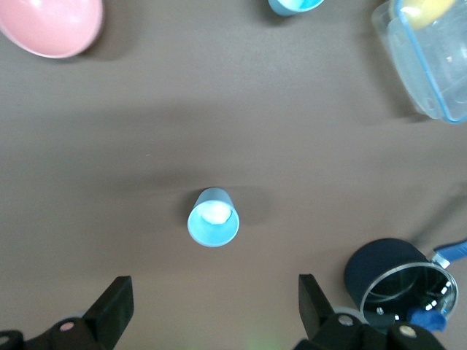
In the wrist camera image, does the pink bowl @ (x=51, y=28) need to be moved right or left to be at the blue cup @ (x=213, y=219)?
right

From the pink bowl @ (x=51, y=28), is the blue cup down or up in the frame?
down

